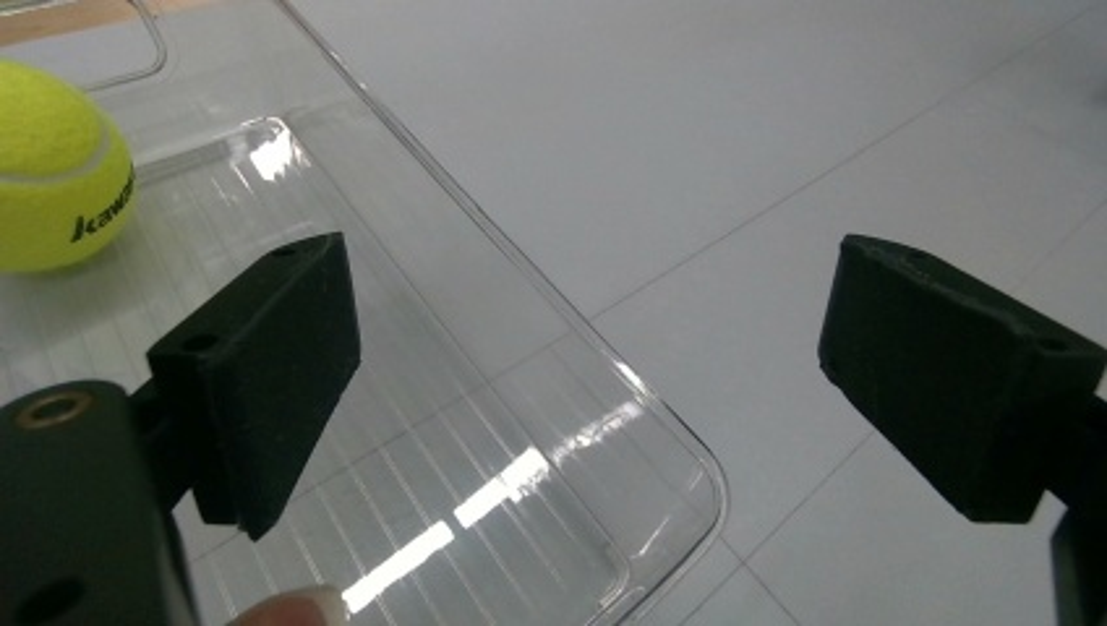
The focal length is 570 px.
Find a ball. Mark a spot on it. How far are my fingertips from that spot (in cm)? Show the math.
Where the fingertips would meet: pixel (578, 288), depth: about 10.8 cm
Ball: pixel (53, 165), depth: about 16.9 cm
Forward = object depth - fingertip depth = 16.9 - 10.8 = 6.1 cm
Right of the fingertips: about -15.5 cm
Down from the fingertips: about -4.0 cm
Straight-line distance = sqrt(forward^2 + right^2 + down^2) = sqrt(6.1^2 + (-15.5)^2 + (-4.0)^2) = 17.1 cm
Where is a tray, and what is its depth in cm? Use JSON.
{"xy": [432, 392], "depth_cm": 18.4}
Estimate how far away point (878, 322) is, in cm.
8.5
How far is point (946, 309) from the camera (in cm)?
7.4
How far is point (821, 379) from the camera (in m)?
0.201
